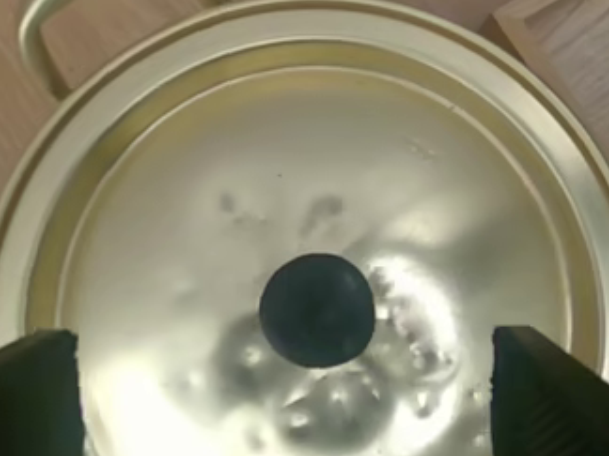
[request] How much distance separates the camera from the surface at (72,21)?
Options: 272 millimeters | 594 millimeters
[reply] 272 millimeters
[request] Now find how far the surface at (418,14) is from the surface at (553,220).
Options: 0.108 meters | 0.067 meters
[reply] 0.067 meters
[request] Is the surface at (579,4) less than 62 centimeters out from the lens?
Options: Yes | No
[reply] Yes
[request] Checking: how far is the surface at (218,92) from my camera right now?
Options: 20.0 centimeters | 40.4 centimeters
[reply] 20.0 centimeters
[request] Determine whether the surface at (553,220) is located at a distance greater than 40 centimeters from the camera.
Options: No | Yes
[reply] No
